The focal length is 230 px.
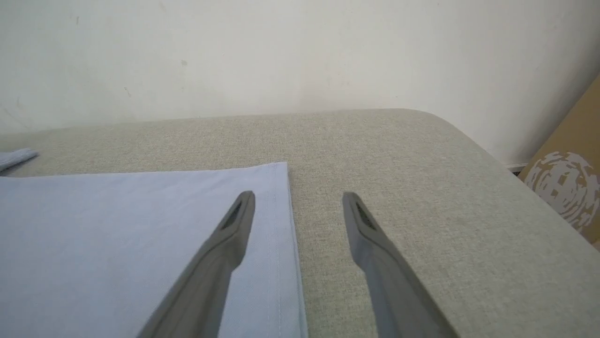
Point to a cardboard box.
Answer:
(572, 178)

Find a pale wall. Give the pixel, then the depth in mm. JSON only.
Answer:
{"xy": [281, 57], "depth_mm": 442}

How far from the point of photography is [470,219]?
201 millimetres

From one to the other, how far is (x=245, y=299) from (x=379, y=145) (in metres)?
0.23

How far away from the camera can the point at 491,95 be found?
537 millimetres

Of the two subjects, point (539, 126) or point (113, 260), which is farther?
point (539, 126)

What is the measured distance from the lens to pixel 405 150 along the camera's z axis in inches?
11.03

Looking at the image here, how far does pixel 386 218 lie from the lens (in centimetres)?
19.7

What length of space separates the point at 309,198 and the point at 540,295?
0.18 m

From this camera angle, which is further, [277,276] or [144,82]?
[144,82]

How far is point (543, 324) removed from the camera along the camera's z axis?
0.14 meters

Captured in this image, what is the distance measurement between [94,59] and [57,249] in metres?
0.40

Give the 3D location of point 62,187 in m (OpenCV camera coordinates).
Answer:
(-0.228, 0.019, 0.214)

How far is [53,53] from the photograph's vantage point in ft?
1.27

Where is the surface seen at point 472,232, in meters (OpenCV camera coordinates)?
(0.146, 0.054, 0.190)

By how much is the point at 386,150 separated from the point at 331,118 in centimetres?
11.1

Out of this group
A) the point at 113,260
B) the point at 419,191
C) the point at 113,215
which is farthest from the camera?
the point at 419,191

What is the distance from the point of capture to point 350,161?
0.26m

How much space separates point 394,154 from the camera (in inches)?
10.71
